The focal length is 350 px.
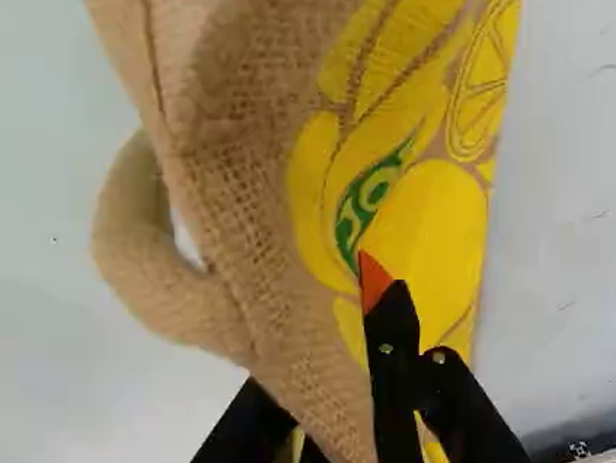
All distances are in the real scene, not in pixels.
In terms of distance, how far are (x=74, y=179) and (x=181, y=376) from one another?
0.277 meters

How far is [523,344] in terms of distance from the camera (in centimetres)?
39.8

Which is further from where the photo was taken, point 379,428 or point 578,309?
point 578,309

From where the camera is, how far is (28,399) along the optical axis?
22.06 inches

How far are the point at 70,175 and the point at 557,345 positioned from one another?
0.578m

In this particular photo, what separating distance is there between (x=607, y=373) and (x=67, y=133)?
2.213 ft

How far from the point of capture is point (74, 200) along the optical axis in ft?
1.308

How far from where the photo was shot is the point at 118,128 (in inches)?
14.01

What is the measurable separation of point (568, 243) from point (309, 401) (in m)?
0.364

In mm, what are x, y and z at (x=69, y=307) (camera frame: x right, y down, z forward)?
(-284, 91, 469)

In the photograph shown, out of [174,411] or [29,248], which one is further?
[174,411]

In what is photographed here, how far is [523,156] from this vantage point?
30.5 cm

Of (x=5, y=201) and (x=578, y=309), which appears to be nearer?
(x=578, y=309)

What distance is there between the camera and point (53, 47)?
13.02 inches

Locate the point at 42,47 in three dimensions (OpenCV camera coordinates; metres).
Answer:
(-0.234, -0.165, 0.332)

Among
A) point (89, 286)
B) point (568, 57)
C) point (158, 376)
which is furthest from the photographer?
point (158, 376)

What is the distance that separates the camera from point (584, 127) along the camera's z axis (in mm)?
284

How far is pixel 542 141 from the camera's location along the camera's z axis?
29.6 centimetres

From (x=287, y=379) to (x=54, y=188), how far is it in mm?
399

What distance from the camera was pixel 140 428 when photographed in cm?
55.8

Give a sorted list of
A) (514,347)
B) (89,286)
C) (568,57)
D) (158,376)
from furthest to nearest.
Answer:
(158,376) → (89,286) → (514,347) → (568,57)

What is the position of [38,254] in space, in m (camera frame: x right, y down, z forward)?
(-0.300, 0.024, 0.438)

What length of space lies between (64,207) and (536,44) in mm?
489
